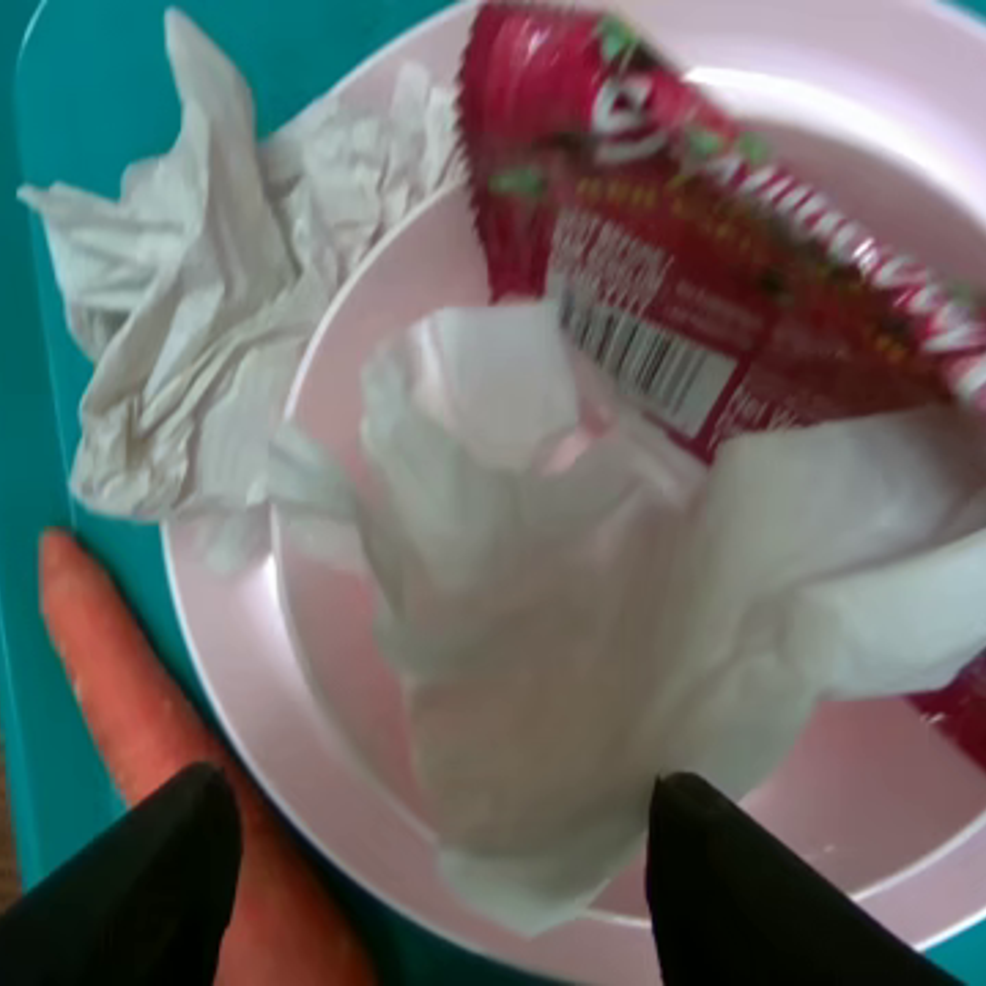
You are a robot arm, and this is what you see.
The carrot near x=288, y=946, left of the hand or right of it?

left

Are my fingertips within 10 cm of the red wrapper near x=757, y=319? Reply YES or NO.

YES

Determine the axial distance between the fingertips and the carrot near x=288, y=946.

4.3 cm

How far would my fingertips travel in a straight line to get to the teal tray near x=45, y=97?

19.0 cm

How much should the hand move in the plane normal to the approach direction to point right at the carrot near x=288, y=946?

left by 2.9 cm, then down by 7.9 cm

